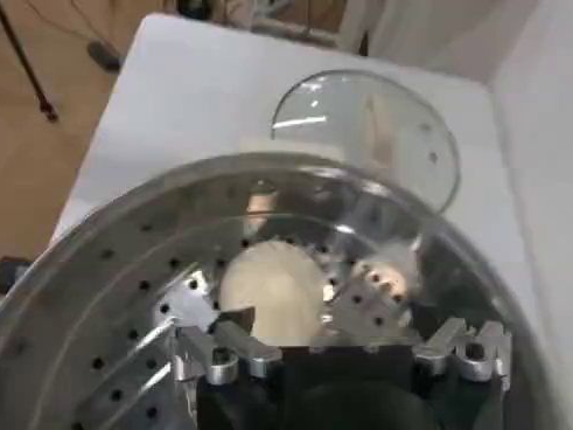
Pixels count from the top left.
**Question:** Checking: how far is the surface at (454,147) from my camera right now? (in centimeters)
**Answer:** 57.0 cm

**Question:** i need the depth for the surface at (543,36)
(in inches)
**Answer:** 20.6 in

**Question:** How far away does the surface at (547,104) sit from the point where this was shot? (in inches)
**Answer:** 19.7 in

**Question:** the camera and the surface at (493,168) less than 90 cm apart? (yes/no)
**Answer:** yes

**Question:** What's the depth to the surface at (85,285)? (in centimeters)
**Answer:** 24.0 cm

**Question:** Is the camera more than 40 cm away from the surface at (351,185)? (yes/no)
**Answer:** no

